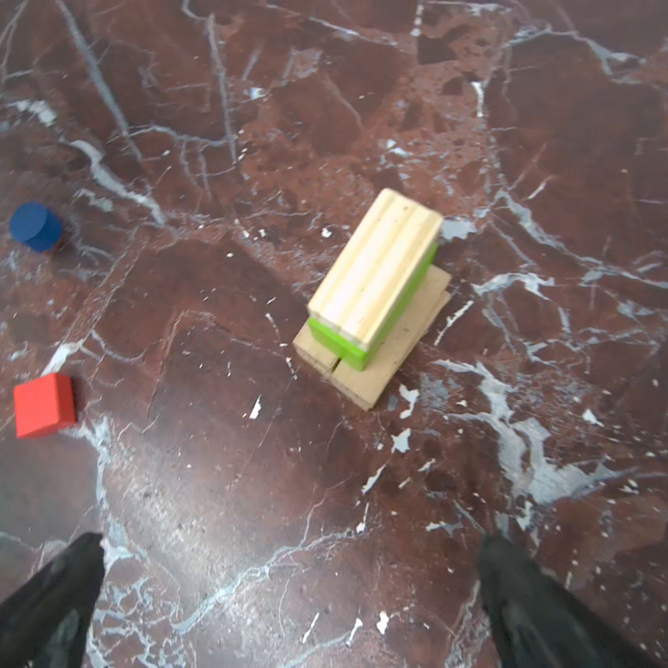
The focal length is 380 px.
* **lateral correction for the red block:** Left
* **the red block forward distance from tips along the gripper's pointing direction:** 0.13 m
